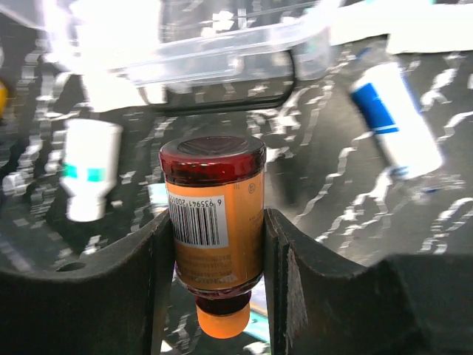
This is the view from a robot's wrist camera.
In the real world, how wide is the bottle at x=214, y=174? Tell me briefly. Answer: The breadth of the bottle at x=214, y=174 is about 3.7 centimeters.
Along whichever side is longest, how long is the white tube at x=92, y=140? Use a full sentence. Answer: The estimated length of the white tube at x=92, y=140 is 10.3 centimeters.
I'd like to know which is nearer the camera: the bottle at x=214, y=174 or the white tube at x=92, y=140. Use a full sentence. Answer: The nearer to the camera, of the bottle at x=214, y=174 and the white tube at x=92, y=140, is the bottle.
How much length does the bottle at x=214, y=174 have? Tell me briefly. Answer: At its longest, the bottle at x=214, y=174 measures roughly 9.4 centimeters.
